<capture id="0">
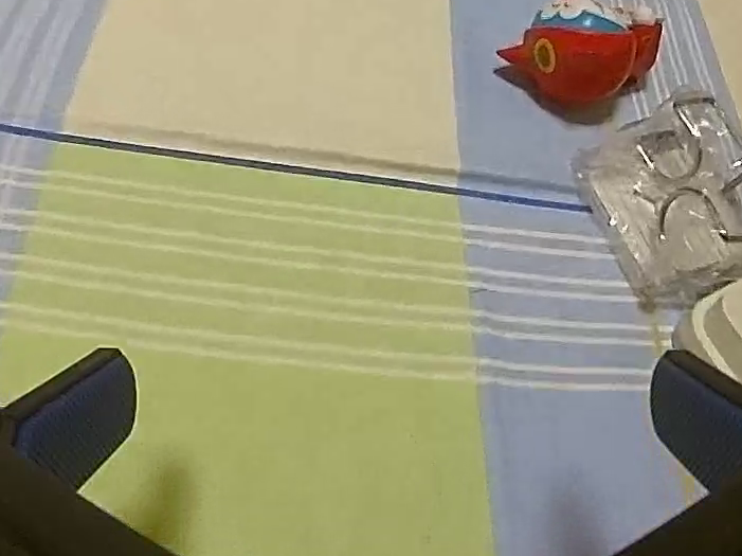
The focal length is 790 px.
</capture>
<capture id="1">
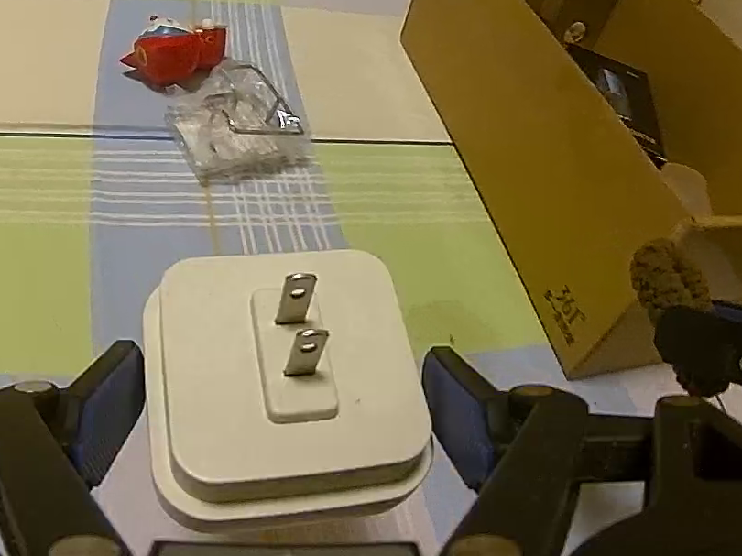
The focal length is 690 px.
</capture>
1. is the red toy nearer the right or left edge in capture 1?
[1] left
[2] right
[1] left
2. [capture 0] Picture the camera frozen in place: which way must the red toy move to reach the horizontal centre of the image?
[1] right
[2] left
[2] left
